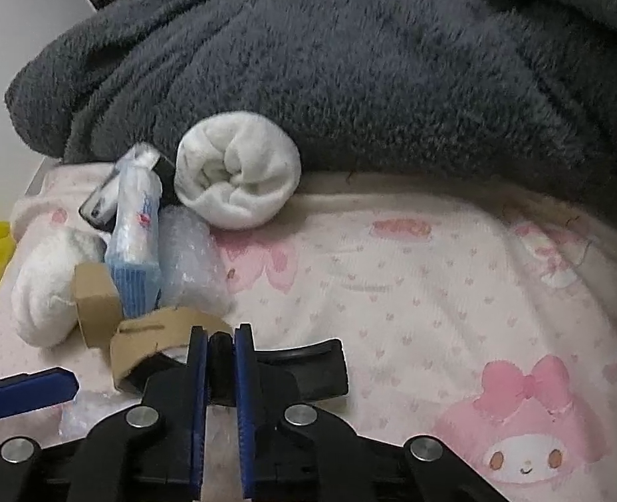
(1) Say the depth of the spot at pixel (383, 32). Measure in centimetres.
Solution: 17.8
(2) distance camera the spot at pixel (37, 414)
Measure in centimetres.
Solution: 17.9
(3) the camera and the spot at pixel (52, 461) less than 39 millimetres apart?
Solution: nope
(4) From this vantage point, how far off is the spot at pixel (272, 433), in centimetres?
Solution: 7.9
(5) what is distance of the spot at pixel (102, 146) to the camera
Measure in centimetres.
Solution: 29.8
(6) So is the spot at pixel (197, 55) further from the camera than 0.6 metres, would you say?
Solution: nope
